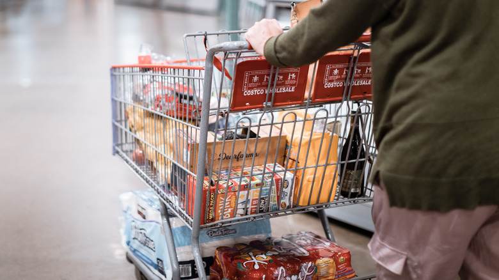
Query: depth check: the box of snack bars located at <283, 185> vs the point at <398, 22>, which is farther
Use a full sentence.
Result: Comparing how far the box of snack bars located at <283, 185> and the point at <398, 22> are from the camera, the farther is the box of snack bars located at <283, 185>.
Query: Does the point at <411, 34> fall at a range of less than 3 metres from the camera?
Result: Yes
Query: what depth is the point at <192, 117> at
Use a full sentence.
Result: The distance between the lens and the point at <192, 117> is 2.06 metres.
Query: What depth does the camera see the dark wine bottle at? Use a full sentence.
Result: The estimated depth of the dark wine bottle from the camera is 2.21 metres.
